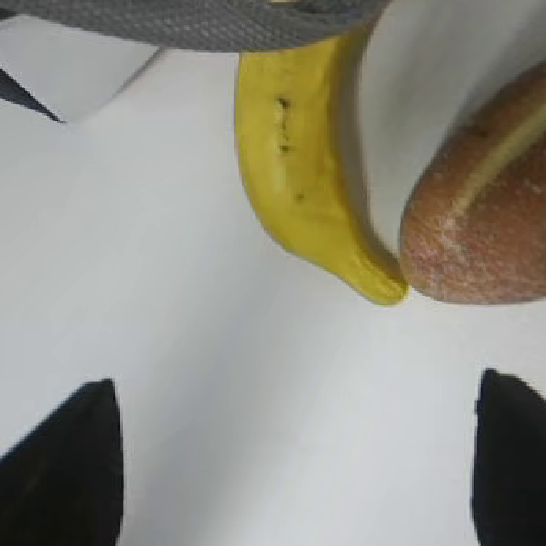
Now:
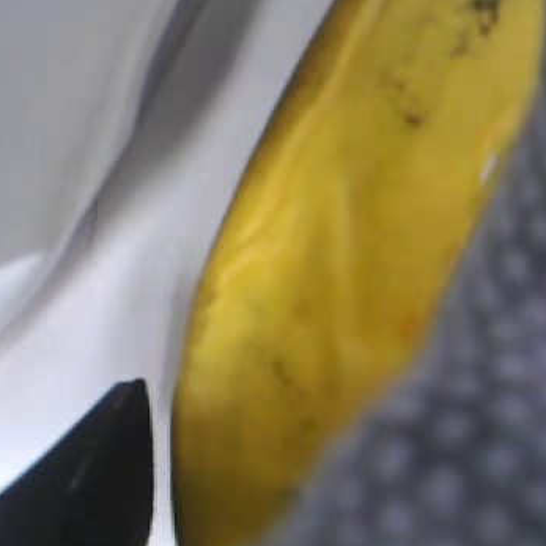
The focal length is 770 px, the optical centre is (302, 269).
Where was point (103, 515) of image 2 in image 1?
on the gripper
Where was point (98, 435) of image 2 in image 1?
on the gripper
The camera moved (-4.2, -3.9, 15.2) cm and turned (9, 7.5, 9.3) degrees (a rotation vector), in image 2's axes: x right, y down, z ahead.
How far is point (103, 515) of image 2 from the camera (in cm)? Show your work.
Same point in image 1: it moves with the camera, so can't triangulate
Depth: about 9.2 cm
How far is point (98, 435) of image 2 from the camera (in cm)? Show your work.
Same point in image 1: it moves with the camera, so can't triangulate
Depth: about 9.8 cm
